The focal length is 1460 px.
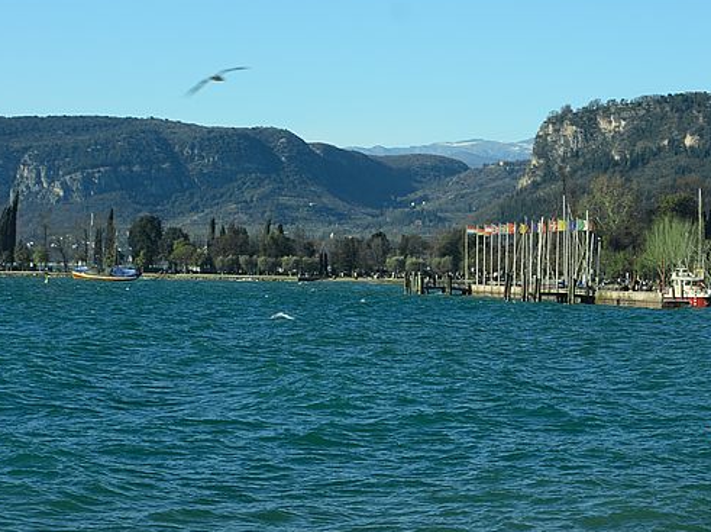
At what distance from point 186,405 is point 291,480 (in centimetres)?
1537

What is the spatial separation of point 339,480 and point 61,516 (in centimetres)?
550

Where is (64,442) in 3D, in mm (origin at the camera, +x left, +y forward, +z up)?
(6140, 31454, -3738)

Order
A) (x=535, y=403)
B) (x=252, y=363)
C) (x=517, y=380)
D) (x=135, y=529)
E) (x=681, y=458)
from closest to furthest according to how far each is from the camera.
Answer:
(x=135, y=529), (x=681, y=458), (x=535, y=403), (x=517, y=380), (x=252, y=363)

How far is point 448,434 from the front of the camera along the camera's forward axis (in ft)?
109

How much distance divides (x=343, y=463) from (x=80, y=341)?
4713cm

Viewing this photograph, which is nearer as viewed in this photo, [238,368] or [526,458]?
[526,458]

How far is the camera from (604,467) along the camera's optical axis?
27417 mm

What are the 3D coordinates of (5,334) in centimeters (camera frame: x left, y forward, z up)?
(1904, 8112, -370)

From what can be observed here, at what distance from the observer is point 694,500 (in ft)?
76.0

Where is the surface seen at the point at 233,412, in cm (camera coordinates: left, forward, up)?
(316, 3842, -381)

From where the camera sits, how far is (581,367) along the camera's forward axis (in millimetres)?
57638

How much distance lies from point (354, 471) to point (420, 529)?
6435mm

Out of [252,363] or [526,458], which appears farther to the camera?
[252,363]

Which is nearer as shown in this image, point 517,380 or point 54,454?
point 54,454

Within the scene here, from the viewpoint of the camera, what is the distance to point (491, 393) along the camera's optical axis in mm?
44529

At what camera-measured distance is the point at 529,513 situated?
2212 cm

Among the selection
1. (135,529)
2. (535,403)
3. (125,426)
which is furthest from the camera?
(535,403)

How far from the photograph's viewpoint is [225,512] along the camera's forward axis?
22647 millimetres

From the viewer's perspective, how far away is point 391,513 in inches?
879

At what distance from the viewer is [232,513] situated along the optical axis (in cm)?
2251

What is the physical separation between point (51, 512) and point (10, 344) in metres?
48.8

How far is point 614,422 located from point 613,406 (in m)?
4.40
